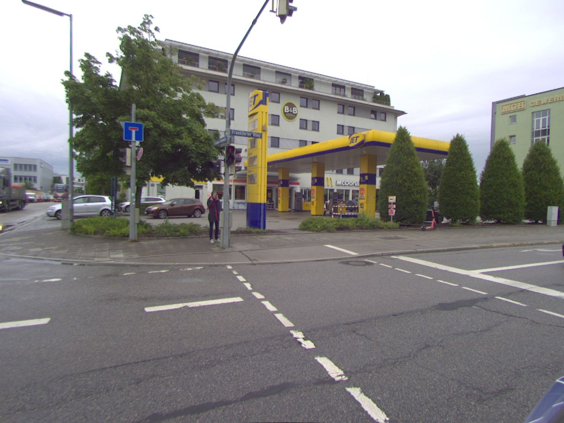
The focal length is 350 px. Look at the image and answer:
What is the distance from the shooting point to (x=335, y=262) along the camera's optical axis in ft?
30.0

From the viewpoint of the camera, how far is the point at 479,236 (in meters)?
15.9

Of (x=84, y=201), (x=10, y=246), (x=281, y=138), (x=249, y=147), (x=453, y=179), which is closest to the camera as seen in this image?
(x=10, y=246)

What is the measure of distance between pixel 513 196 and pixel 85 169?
82.0 feet

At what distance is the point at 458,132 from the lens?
21.9 m

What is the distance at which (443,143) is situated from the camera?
22.7m

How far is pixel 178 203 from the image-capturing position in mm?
25882

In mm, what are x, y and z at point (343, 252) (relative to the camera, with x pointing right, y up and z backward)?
(1891, -1213, -10799)

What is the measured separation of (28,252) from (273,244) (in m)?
7.15

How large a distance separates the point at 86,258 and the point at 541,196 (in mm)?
29409

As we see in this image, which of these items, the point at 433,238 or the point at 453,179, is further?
the point at 453,179

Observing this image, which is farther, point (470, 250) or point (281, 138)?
point (281, 138)

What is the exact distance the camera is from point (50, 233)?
541 inches

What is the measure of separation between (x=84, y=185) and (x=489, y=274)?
3758cm

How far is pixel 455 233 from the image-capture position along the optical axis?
54.9ft

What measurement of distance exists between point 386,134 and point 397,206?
4910 mm

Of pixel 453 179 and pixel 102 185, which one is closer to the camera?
pixel 453 179

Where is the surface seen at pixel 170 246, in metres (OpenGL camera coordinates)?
(-3.47, -1.05, -10.97)

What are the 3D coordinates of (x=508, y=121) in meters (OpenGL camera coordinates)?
(39.15, 14.89, -59.73)

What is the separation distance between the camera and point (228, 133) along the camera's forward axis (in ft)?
36.3

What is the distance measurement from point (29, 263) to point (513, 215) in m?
26.1

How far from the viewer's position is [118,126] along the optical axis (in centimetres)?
1268

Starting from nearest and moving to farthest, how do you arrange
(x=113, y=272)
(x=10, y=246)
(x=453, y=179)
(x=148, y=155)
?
(x=113, y=272), (x=10, y=246), (x=148, y=155), (x=453, y=179)
